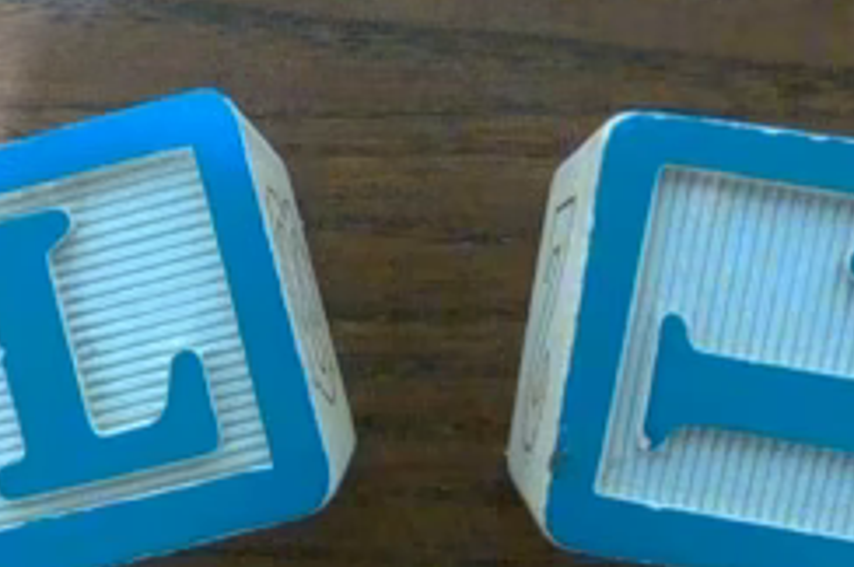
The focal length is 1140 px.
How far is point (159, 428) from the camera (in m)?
0.08
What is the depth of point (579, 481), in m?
0.08
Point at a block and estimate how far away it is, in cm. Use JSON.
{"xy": [75, 271], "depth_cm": 7.7}
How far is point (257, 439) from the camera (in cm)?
7.7
